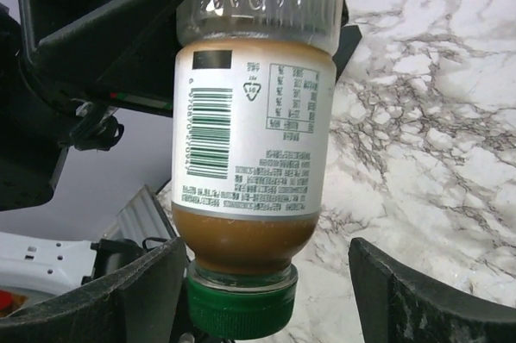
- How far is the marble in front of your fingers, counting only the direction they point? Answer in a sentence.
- It's 8.2 inches.
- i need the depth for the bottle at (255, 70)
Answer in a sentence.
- It's roughly 3.8 inches from the lens.
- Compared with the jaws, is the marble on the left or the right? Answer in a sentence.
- That's right.
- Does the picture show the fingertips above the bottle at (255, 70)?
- No.
